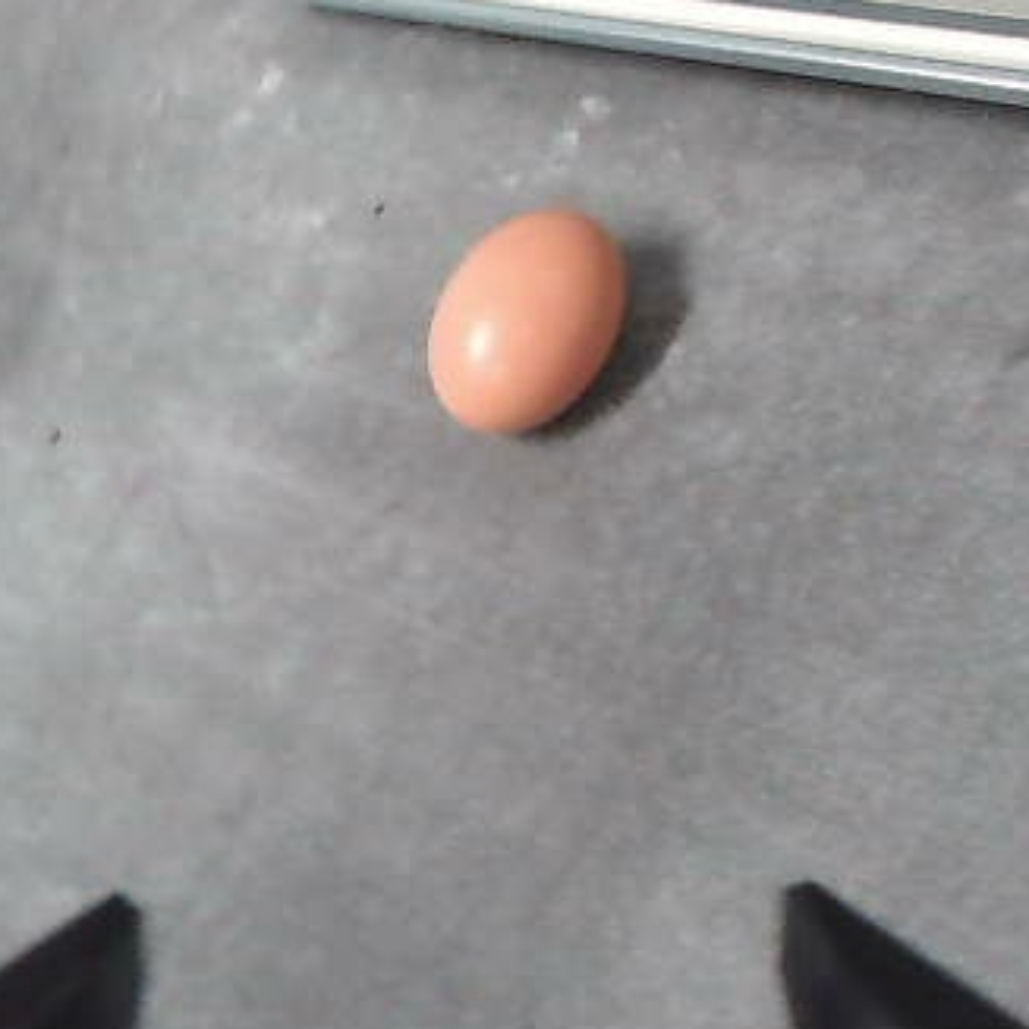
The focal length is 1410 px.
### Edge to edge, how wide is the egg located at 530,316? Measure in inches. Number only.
1.7

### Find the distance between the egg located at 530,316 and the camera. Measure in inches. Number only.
13.2

